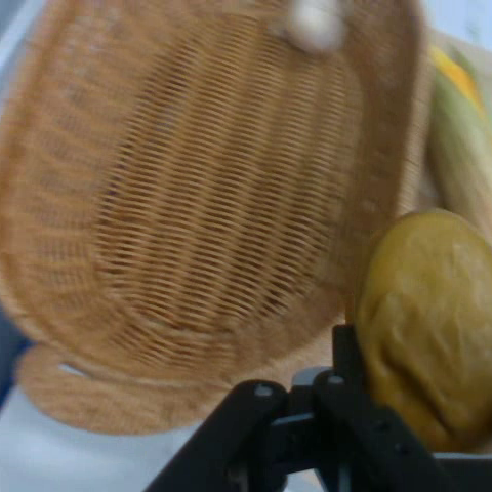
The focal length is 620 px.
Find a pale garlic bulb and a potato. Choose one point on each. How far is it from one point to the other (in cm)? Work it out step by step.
Pale garlic bulb: pixel (312, 22), depth ≈ 46.5 cm
Potato: pixel (437, 326), depth ≈ 15.1 cm
Difference in the image plane ≈ 19.0 cm
Depth difference = 46.5 - 15.1 = 31.4 cm
Distance = sqrt(difference in the image plane^2 + depth difference^2) = sqrt(19.0^2 + 31.4^2) = 36.7 cm
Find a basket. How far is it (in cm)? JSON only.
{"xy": [198, 205], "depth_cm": 42.8}
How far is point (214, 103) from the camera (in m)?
0.459
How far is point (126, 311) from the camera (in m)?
0.400
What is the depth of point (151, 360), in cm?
37.8
